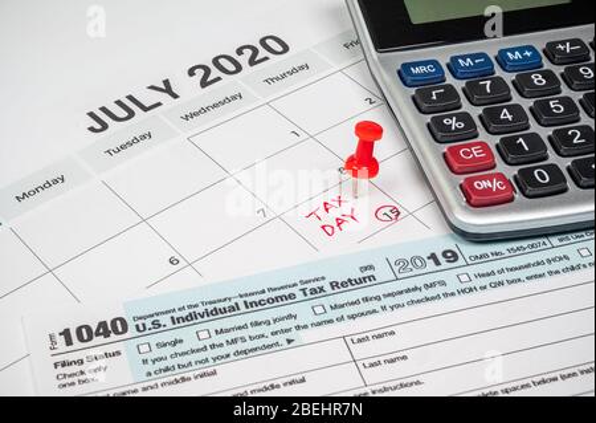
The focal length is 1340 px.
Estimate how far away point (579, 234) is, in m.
0.363
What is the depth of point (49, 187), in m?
0.385
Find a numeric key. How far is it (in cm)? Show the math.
Location: (542, 181)
Edge pixels: (517, 182), (566, 181)
Apparent size = √((566 - 517)² + (182 - 181)²) = 49 px
True size ≈ 1.3 cm
Depth = focal length · true size / apparent size = 1340 · 1.3 / 49 = 35.6 cm
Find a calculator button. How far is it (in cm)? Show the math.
Location: (488, 190)
Edge pixels: (462, 190), (513, 190)
Apparent size = 513 - 462 = 51 px
True size ≈ 1.3 cm
Depth = focal length · true size / apparent size = 1340 · 1.3 / 51 = 34.2 cm
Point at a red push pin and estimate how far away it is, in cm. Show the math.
Location: (364, 154)
Edge pixels: (355, 198), (371, 122)
Apparent size = √((371 - 355)² + (198 - 122)²) = 78 px
True size ≈ 2.2 cm
Depth = focal length · true size / apparent size = 1340 · 2.2 / 78 = 37.8 cm
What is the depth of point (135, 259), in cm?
36.1
